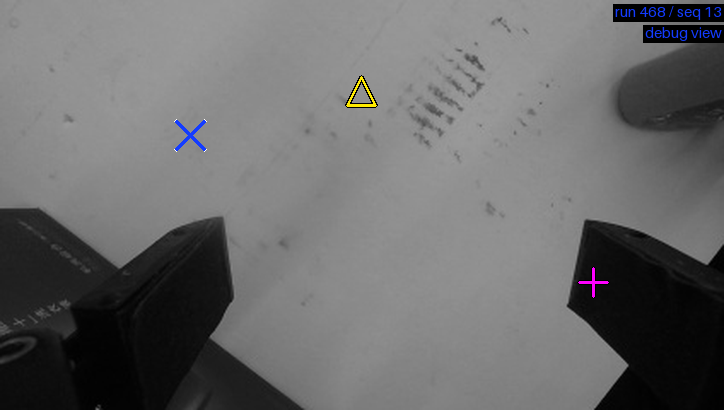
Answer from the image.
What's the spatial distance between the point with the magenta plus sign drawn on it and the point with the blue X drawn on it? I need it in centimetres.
approx 23.3 centimeters
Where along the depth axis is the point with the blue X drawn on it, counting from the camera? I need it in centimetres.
23.8 centimeters or so.
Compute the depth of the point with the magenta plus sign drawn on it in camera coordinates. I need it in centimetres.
The depth is 8.5 centimeters.
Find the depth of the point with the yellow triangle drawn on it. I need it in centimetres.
Estimated at 24.8 centimeters.
